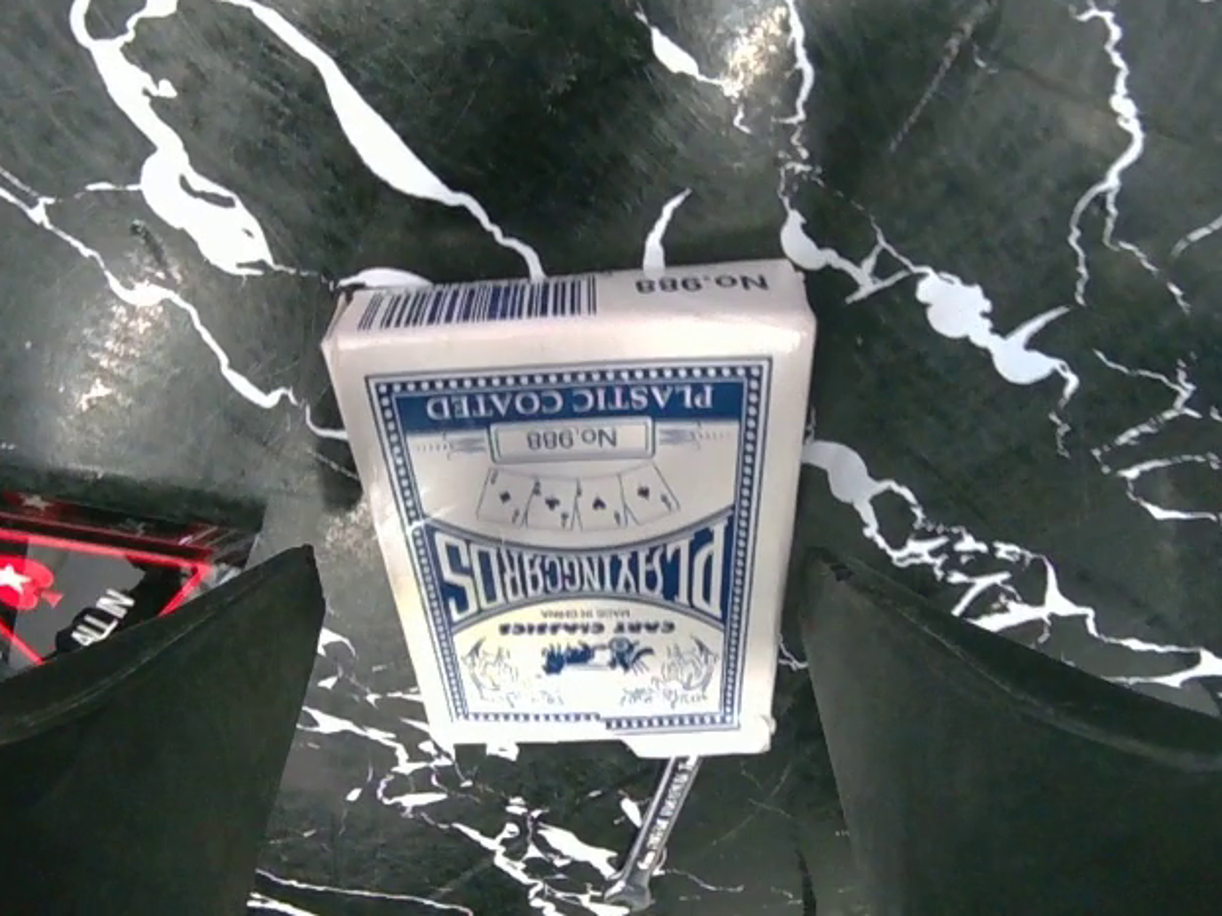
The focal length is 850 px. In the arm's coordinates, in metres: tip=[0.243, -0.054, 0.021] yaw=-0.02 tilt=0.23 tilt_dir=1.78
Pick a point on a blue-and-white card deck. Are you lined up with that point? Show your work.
Blue-and-white card deck: pixel (583, 505)
Where the gripper would land: (557, 562)
Error right in the picture: about 0.005 m
Error up in the picture: about 0.021 m
Picture right, in the arm's axes = (cos(yaw), sin(yaw)) = (cos(-0.02), sin(-0.02)) = (1.000, -0.020)
Picture up, in the arm's axes = (-sin(yaw), cos(yaw)) = (0.020, 1.000)
Move = error right * picture right + error up * picture up = 0.005 * (1.000, -0.020) + 0.021 * (0.020, 1.000) = (0.005, 0.021) m
New position = tip + move = (0.243, -0.054) + (0.005, 0.021) = (0.248, -0.033) m
Length of the move = sqrt(0.005^2 + 0.021^2) = 0.022 m
Lined up (within 0.02 m)? 0.022 >= 0.02, so no
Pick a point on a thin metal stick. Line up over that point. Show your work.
Thin metal stick: pixel (658, 828)
Where the gripper would land: (557, 562)
Error right in the picture: about 0.026 m
Error up in the picture: about -0.108 m
Picture right, in the arm's axes = (cos(yaw), sin(yaw)) = (cos(-0.02), sin(-0.02)) = (1.000, -0.020)
Picture up, in the arm's axes = (-sin(yaw), cos(yaw)) = (0.020, 1.000)
Move = error right * picture right + error up * picture up = 0.026 * (1.000, -0.020) + (-0.108) * (0.020, 1.000) = (0.024, -0.109) m
New position = tip + move = (0.243, -0.054) + (0.024, -0.109) = (0.267, -0.163) m
Length of the move = sqrt(0.024^2 + (-0.109)^2) = 0.112 m
Already lined up (within 0.02 m)? 0.112 >= 0.02, so no
